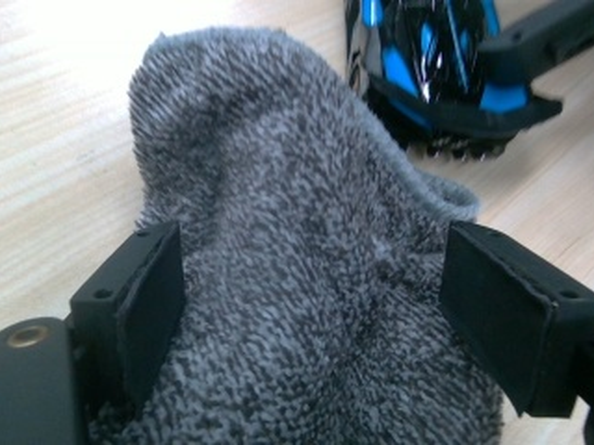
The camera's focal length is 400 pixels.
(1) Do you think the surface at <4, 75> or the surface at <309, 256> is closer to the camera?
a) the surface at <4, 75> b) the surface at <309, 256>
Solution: b) the surface at <309, 256>
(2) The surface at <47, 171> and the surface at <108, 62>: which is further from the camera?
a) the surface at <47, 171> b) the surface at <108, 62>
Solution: b) the surface at <108, 62>
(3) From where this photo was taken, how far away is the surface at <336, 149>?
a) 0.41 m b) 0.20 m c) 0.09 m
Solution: c) 0.09 m
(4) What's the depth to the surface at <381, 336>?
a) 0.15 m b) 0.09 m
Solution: b) 0.09 m
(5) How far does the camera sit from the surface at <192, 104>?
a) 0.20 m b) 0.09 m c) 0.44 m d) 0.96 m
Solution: b) 0.09 m
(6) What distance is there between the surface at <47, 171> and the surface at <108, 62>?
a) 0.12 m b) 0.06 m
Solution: b) 0.06 m
